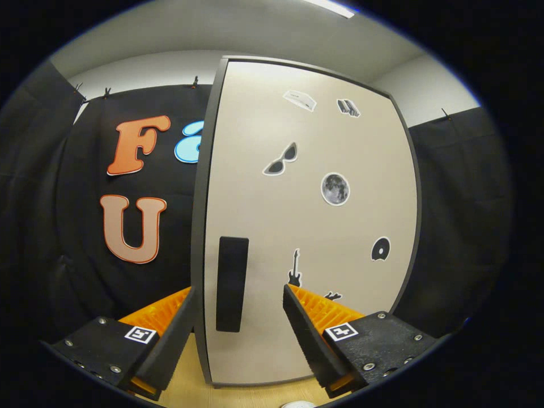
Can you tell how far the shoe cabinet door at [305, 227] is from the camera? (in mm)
215 mm
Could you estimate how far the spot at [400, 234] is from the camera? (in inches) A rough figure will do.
10 in
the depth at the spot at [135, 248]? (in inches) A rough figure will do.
21 in
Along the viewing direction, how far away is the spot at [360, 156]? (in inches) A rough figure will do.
10 in
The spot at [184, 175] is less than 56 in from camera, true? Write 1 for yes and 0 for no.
1
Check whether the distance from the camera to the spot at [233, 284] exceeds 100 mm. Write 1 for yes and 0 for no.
1
